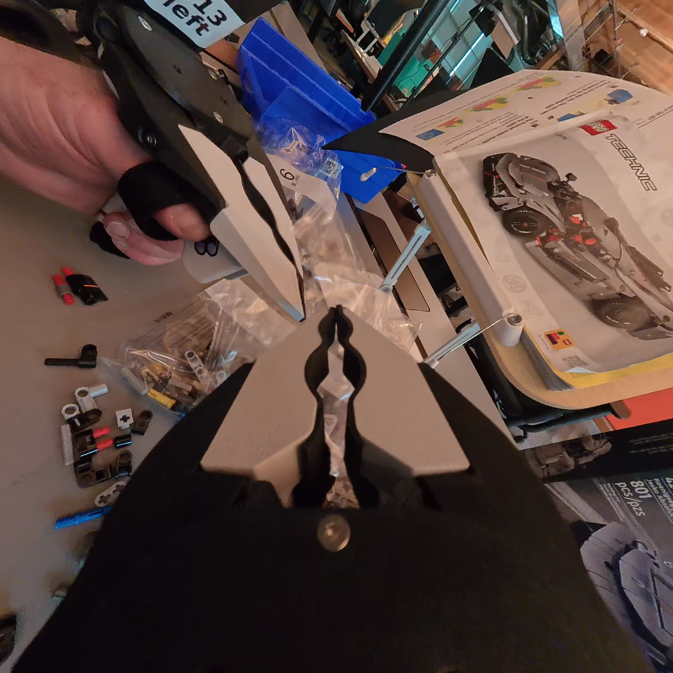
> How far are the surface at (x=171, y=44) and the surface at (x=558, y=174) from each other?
335mm or so.
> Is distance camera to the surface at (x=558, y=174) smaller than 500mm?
Yep.
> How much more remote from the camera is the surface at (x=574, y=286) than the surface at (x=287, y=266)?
Something like 94mm.
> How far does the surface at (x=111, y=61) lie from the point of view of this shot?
I'd estimate 115mm.
